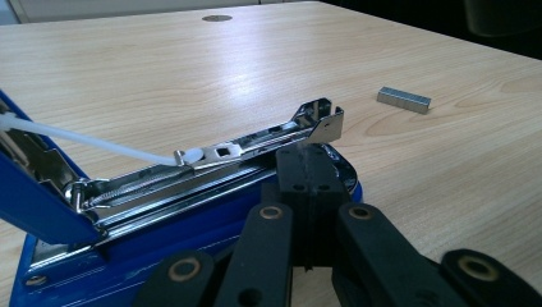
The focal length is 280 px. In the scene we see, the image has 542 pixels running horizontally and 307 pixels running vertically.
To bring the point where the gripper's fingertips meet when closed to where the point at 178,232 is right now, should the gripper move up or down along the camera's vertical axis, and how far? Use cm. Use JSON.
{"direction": "down", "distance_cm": 1.7}

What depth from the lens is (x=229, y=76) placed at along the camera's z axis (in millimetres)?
255

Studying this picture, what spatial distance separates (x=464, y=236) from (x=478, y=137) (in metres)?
0.089

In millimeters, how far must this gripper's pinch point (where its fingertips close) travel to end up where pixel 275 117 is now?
88

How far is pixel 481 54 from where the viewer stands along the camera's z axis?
30.9 cm

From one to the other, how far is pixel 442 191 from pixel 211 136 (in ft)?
0.435

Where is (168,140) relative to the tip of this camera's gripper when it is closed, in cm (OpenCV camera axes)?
(-7.4, -1.6, 5.9)

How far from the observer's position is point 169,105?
209 mm

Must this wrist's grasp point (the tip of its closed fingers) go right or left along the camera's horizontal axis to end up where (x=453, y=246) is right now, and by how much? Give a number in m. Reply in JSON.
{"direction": "right", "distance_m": 0.064}

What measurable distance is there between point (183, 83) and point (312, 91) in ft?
0.368

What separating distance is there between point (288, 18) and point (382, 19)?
0.155 m

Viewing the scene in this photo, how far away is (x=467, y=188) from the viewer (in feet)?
0.451

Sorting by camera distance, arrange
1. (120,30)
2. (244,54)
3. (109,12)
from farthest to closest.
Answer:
(109,12) > (120,30) > (244,54)

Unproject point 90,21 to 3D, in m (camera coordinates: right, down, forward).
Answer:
(-0.287, -0.210, 0.436)

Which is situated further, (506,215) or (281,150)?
(506,215)

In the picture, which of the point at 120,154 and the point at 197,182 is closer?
the point at 197,182

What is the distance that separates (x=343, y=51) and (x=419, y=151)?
191 mm

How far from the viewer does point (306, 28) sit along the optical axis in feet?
1.306

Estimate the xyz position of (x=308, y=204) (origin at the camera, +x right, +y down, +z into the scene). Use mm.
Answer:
(10, 14, 75)

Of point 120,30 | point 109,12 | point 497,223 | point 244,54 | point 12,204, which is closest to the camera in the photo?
point 12,204

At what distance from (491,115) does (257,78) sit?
18.3 cm

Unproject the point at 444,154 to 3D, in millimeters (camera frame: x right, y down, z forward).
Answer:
(100, 0, 160)

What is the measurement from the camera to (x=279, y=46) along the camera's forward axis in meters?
0.330

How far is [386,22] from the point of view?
43.5 cm

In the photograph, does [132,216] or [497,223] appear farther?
[497,223]

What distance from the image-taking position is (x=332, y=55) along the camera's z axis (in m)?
0.304

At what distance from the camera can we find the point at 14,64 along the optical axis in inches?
10.96
